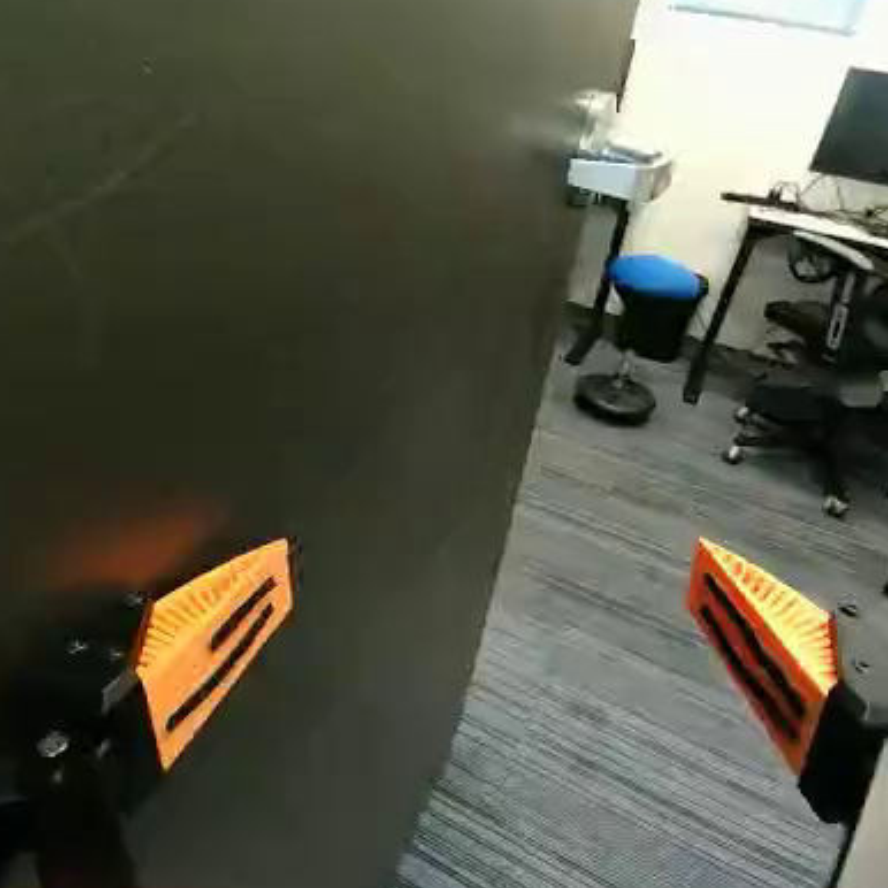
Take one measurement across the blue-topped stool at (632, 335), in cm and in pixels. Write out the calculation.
Physical size ≈ 61.5 cm
Opposite edges: (598, 418), (665, 259)
Size in pixels = √((665 - 598)² + (418 - 259)²) = 173 px
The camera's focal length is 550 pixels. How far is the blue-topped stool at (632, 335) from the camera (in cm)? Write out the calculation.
Depth = focal length · physical size / size in pixels = 550 · 61.5 / 173 = 195.5 cm
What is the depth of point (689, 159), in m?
2.520
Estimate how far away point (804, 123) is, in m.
2.283
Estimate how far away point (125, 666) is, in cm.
11.9
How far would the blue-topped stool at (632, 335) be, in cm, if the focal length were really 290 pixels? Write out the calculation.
Depth = focal length · physical size / size in pixels = 290 · 61.5 / 173 = 103.1 cm
